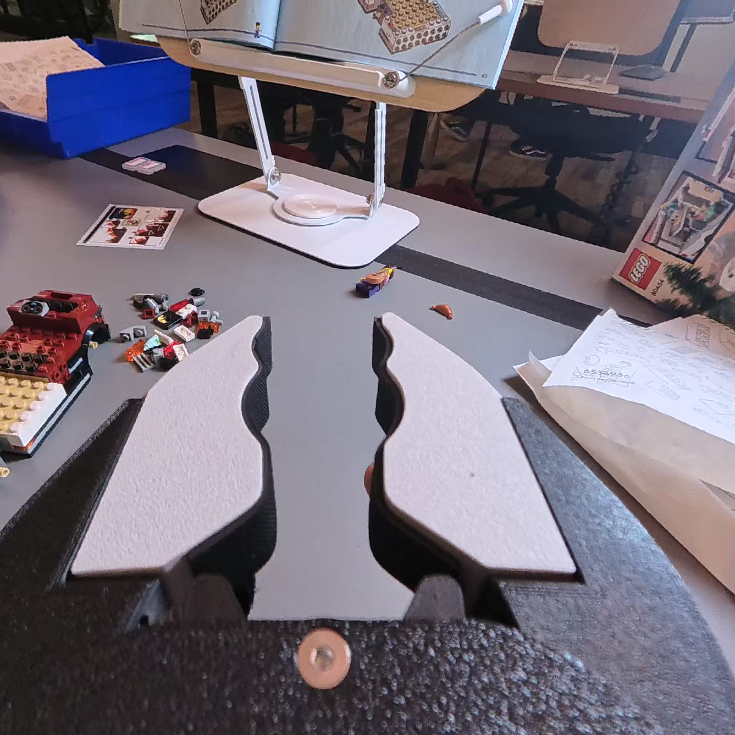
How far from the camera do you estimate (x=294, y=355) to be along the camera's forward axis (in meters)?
0.33

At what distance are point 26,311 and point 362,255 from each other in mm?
291

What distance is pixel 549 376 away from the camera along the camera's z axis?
32.0cm

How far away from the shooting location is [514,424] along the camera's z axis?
0.299ft

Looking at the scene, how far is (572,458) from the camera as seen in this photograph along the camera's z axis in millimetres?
85

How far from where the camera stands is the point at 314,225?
1.567ft

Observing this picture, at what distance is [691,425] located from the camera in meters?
0.25

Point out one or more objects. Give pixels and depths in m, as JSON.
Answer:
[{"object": "sticker sheet", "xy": [130, 226], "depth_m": 0.439}, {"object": "grey table", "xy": [310, 266], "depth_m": 0.424}, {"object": "minifigure", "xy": [376, 280], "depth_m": 0.384}, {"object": "white stand", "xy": [310, 220], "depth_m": 0.478}]

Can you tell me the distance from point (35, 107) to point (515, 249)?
67.0 cm

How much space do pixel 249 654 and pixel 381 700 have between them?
0.01m

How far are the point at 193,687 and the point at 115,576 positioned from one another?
0.85 inches

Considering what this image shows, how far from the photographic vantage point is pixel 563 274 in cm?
47.5

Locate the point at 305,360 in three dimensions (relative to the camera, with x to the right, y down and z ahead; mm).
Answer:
(-47, -7, 325)

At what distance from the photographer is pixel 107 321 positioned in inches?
12.84

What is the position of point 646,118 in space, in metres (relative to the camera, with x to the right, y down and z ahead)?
(0.821, -0.749, 1.374)
